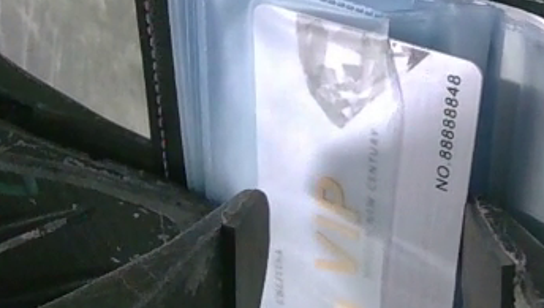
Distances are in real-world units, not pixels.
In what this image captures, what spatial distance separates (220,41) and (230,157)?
0.094 ft

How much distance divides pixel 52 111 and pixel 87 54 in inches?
7.37

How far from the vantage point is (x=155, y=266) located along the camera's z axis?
10.5 cm

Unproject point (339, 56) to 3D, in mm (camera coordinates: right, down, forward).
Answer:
(13, -19, 135)

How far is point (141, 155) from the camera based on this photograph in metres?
0.183

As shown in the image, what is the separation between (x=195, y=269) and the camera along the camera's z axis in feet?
0.339

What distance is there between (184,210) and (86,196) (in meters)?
0.023

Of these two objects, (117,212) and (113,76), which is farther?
(113,76)

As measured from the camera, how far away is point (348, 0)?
0.427 feet

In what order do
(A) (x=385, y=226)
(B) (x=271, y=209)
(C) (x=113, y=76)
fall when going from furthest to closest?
1. (C) (x=113, y=76)
2. (B) (x=271, y=209)
3. (A) (x=385, y=226)

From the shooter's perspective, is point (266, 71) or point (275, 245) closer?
point (266, 71)

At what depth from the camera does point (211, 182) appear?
0.574 ft

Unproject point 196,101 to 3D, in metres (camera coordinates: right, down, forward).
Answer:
(-0.017, -0.012, 0.165)

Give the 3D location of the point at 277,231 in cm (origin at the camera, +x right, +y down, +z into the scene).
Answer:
(0.2, 1.9, 16.9)

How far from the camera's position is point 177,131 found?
0.174 metres

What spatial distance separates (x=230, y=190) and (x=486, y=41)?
7.7 cm

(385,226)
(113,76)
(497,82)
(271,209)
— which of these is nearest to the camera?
(497,82)

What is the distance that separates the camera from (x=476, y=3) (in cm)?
12.0

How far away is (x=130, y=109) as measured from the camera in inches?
12.80

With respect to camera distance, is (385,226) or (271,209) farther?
(271,209)

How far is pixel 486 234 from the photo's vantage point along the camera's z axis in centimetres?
11.0

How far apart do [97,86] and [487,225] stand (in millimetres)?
277
